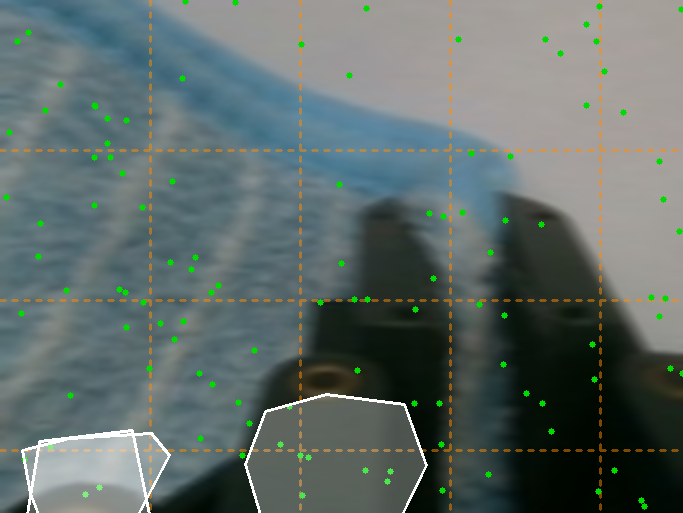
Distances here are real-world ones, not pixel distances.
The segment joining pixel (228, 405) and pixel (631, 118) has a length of 3 inches.
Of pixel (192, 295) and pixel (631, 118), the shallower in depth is pixel (192, 295).
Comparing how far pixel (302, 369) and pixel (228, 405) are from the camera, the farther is pixel (228, 405).
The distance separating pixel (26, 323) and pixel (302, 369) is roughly 2 inches.
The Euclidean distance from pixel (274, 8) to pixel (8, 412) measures 3 inches.
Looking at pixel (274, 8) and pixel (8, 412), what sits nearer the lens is pixel (8, 412).
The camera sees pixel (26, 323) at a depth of 4 inches.
